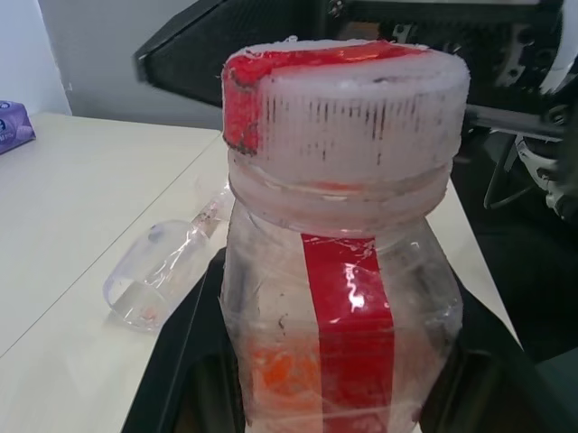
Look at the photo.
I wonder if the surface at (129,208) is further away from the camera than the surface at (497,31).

Yes.

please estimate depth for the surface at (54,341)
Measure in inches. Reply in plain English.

From the viewpoint of this photo, the surface at (54,341) is 10.6 in away.

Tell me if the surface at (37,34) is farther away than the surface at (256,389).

Yes.

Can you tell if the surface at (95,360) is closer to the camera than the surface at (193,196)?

Yes.

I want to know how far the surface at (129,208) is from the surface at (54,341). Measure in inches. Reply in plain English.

The estimated distance from the surface at (54,341) to the surface at (129,208) is 7.7 in.

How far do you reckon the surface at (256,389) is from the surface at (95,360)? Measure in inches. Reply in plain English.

The estimated distance from the surface at (95,360) to the surface at (256,389) is 9.8 in.

